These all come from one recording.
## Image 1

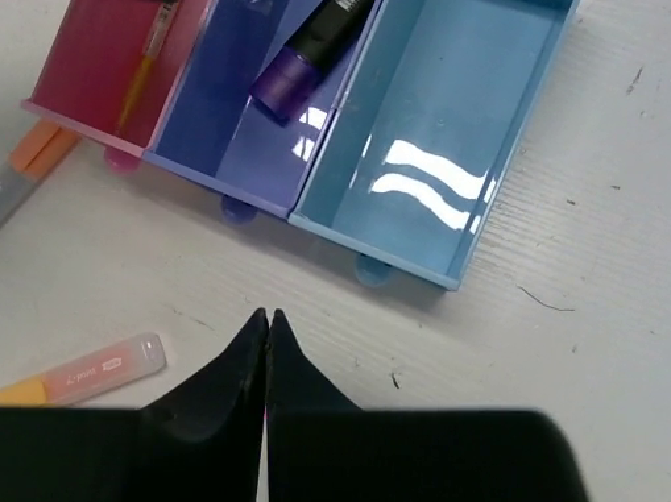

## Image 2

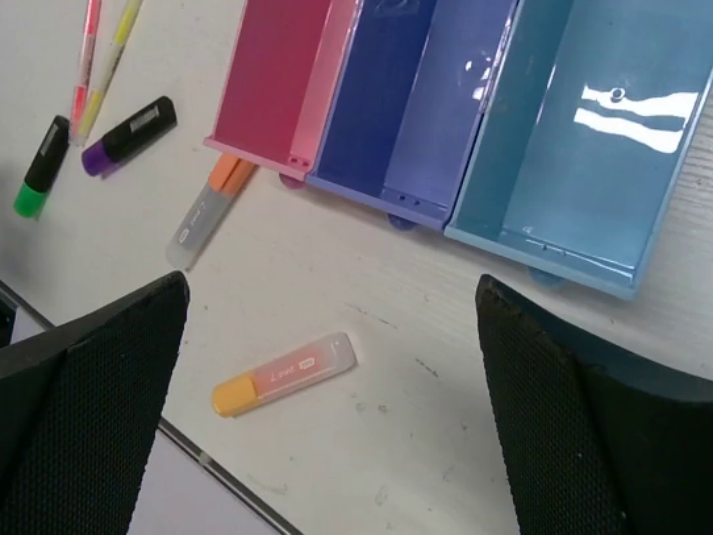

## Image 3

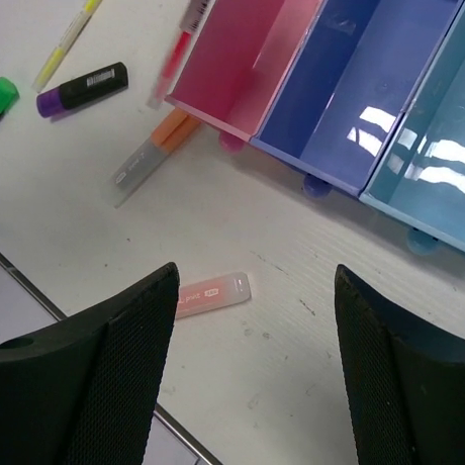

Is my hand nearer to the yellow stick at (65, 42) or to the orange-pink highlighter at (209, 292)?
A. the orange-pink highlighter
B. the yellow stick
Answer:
A. the orange-pink highlighter
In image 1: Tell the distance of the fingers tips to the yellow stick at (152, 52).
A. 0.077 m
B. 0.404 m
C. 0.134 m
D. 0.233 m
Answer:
D. 0.233 m
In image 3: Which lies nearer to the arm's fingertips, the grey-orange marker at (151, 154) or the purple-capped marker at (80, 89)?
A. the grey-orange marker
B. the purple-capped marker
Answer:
A. the grey-orange marker
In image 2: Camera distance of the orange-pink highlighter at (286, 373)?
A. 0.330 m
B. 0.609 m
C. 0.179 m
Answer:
A. 0.330 m
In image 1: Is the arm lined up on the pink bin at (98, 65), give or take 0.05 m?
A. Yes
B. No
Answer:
B. No
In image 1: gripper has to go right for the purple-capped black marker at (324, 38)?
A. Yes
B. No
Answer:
A. Yes
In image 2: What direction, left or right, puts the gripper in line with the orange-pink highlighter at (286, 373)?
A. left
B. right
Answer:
A. left
